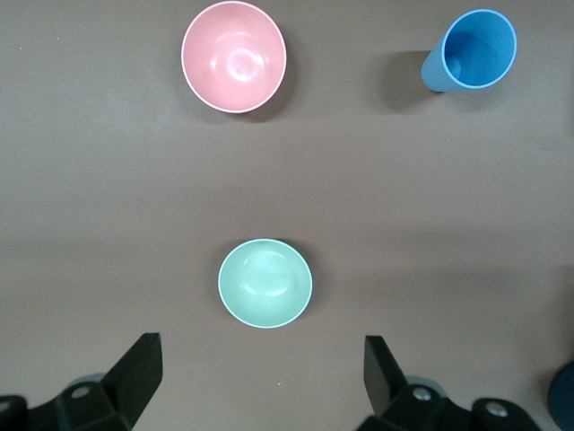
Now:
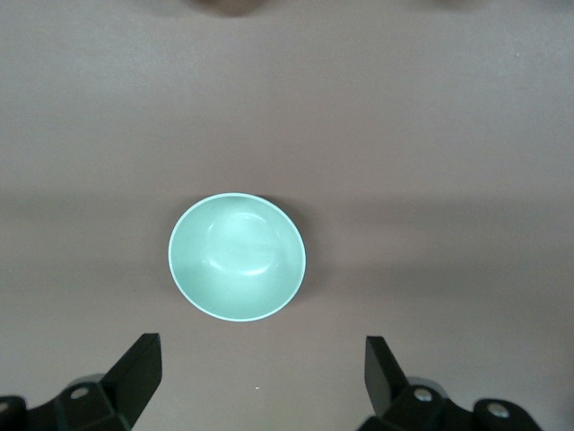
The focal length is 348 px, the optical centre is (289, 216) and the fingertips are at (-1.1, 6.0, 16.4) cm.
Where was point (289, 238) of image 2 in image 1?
[301, 268]
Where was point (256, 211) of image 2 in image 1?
[276, 250]
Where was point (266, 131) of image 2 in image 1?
[283, 195]
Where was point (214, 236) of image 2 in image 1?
[248, 268]
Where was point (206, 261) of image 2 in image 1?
[242, 286]
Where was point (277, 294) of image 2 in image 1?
[292, 307]
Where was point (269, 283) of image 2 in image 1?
[286, 300]
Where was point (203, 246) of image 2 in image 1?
[240, 275]
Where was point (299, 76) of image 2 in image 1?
[306, 158]
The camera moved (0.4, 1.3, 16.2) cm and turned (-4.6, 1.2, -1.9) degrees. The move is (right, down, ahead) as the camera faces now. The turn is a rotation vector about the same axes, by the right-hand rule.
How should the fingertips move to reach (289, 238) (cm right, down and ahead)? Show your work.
Match in image 1: (301, 268)
Lens distortion: small
Corrected for the turn = (301, 268) rotated by (4.6, -1.2, 1.9) degrees = (292, 240)
Disparity in x = 292 - 289 = 3 px, too small to triangulate
Depth ≈ 36.5 cm
Right of the camera = (x - centre x) × depth / focal length = (289 - 289) × 36.5 / 348 = 0.0 cm
Down from the camera = (y - centre y) × depth / focal length = (238 - 216) × 36.5 / 348 = 2.3 cm
From the fingertips = (right, down, depth) - fingertips = (0.0, 2.3, 36.5) - (-1.1, 6.0, 16.4) = (1.1, -3.7, 20.1) cm
Would the fingertips close on that exact spot? no
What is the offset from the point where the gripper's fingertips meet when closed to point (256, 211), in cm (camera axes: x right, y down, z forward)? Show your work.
Match in image 1: (276, 250)
Lens distortion: small, but the shift is too small to rely on once the turn is undone
Depth ≈ 36.8 cm
Right of the camera = (x - centre x) × depth / focal length = (256 - 289) × 36.8 / 348 = -3.5 cm
Down from the camera = (y - centre y) × depth / focal length = (211 - 216) × 36.8 / 348 = -0.5 cm
From the fingertips = (right, down, depth) - fingertips = (-3.5, -0.5, 36.8) - (-1.1, 6.0, 16.4) = (-2.4, -6.5, 20.4) cm
Would the fingertips close on that exact spot? no
